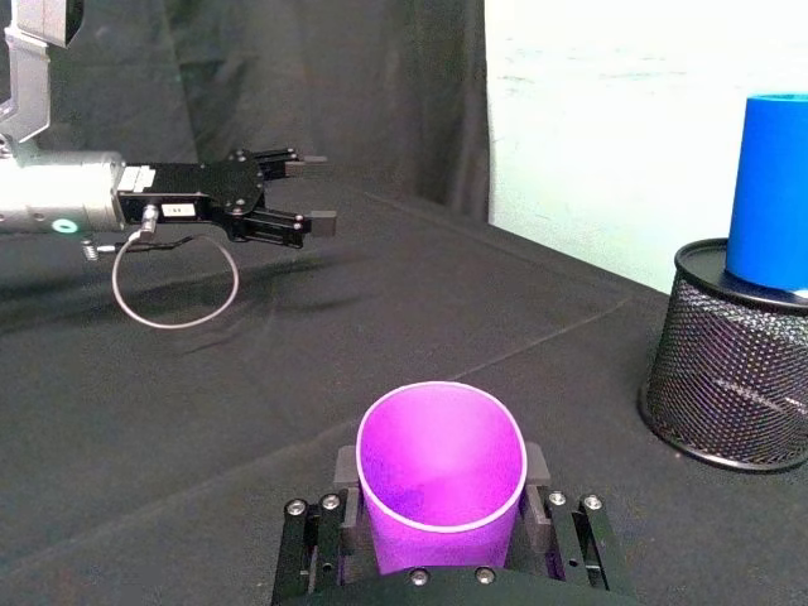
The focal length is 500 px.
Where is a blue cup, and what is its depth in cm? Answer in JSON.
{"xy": [766, 249], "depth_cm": 22.5}
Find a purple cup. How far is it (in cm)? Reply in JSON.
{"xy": [442, 455], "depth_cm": 17.6}
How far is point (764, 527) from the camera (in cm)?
22.5
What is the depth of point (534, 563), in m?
0.210
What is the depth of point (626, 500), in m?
0.242
